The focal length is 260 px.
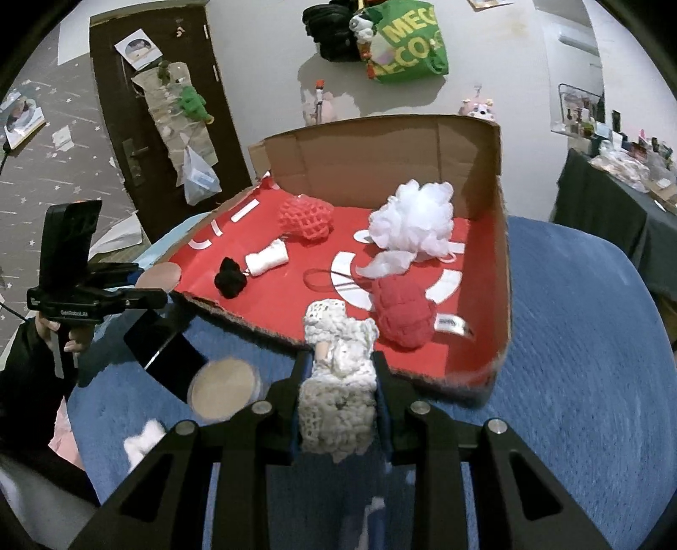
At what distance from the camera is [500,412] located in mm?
133

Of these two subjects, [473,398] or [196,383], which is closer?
[196,383]

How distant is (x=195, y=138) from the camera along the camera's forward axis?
108.4 centimetres

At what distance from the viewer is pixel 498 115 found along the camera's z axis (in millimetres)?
736

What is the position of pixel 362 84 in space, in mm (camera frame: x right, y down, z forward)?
(109, -959, 901)

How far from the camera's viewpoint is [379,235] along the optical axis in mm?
258

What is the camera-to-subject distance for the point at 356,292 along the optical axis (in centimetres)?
24.3

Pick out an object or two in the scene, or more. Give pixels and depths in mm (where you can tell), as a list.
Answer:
- white roll (267, 259): 288 mm
- red net (305, 218)
- black pom (229, 277): 267 mm
- white mesh puff (412, 220)
- red knit ball (403, 313): 176 mm

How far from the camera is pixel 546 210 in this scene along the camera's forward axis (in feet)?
2.914

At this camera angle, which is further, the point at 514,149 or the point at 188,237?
the point at 514,149

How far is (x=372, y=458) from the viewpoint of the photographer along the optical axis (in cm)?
13.4

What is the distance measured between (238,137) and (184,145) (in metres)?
0.451

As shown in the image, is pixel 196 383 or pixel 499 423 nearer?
pixel 499 423

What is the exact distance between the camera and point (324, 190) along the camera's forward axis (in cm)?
39.0

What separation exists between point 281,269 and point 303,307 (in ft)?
0.250

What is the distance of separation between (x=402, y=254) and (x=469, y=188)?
0.493ft

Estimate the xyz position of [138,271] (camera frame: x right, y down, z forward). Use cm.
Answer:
(-21.9, -2.4, 22.1)

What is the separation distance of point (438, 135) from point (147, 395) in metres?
0.434
